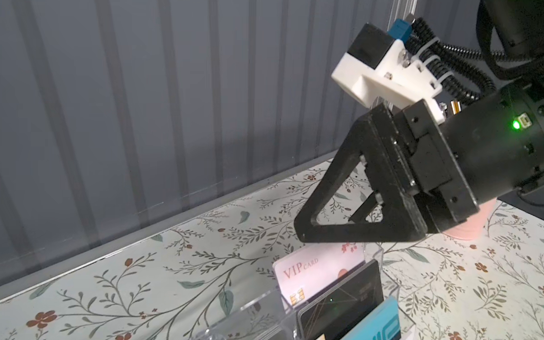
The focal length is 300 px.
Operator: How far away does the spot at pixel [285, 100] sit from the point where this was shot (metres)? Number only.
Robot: 0.524
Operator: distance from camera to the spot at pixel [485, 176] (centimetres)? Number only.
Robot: 14.9
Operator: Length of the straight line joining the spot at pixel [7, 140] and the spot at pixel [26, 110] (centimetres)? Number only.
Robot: 3.0
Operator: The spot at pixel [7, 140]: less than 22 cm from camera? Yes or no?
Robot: No.
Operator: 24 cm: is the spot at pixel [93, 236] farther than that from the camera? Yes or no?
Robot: Yes.
